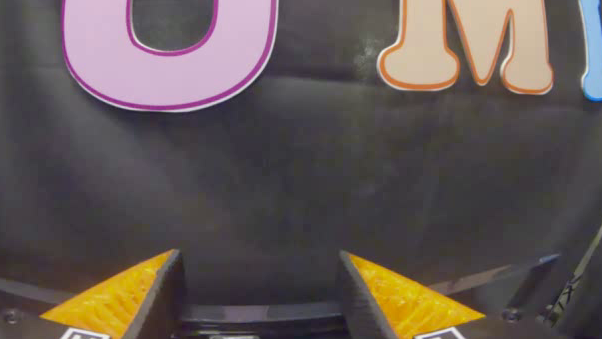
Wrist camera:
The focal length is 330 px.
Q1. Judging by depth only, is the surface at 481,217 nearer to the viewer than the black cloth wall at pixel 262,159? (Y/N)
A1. N

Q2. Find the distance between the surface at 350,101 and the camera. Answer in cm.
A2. 31.7 centimeters.

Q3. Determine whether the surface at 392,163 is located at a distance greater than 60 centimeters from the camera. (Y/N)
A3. N

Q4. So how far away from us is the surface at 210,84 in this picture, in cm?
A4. I'd estimate 28.8 centimeters.

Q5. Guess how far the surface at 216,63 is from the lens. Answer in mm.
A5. 283 millimeters.

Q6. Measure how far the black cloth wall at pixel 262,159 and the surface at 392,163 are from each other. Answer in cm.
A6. Around 13.8 centimeters.

